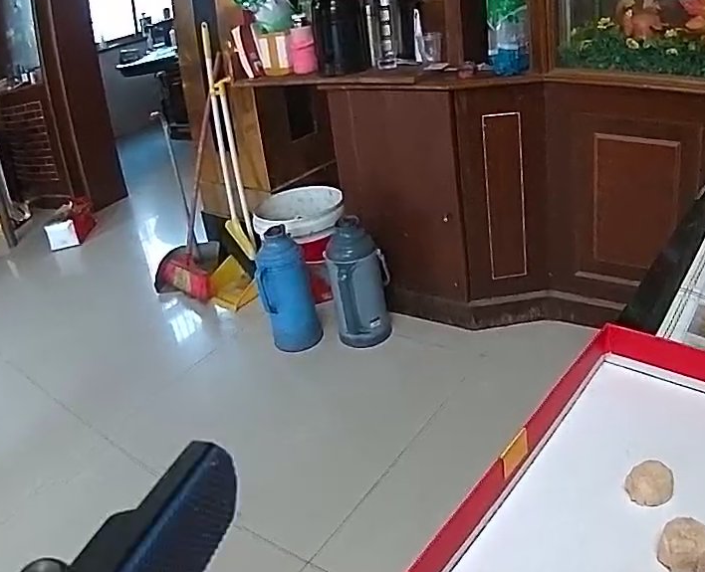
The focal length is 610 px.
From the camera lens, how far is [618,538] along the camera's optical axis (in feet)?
0.842

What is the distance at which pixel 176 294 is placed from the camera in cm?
227.6

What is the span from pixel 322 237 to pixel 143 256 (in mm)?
1210

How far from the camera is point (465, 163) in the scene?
1.543 meters

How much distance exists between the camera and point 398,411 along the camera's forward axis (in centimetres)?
151.8

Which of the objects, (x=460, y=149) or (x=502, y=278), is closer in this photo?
(x=460, y=149)

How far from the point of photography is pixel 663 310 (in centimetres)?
41.9

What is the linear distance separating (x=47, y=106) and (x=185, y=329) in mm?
2127

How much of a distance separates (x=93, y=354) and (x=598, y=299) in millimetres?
1649

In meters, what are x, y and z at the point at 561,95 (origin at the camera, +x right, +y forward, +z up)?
(0.512, 1.427, 0.484)

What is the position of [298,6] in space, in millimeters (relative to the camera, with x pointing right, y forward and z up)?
(-213, 1871, 908)

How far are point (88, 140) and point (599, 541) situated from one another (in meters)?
3.577

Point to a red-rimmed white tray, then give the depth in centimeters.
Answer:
[458,554], 26.4 centimeters

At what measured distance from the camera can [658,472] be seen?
0.268 meters

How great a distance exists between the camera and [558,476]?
29.8cm

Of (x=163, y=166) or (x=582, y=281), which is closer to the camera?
(x=582, y=281)

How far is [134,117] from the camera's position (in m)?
4.336

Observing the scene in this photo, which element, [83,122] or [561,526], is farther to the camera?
[83,122]
